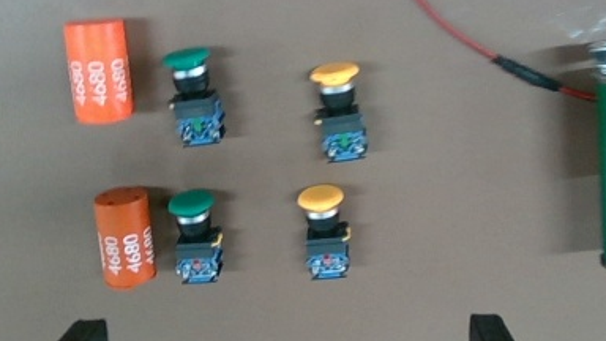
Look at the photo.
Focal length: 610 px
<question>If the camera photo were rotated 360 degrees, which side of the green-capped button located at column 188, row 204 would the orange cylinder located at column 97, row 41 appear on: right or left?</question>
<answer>Left</answer>
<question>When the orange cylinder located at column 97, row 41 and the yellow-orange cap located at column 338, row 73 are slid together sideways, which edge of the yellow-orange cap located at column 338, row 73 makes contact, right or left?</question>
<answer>Left</answer>
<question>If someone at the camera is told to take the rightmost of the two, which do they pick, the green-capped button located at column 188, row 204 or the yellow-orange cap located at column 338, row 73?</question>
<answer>The yellow-orange cap</answer>
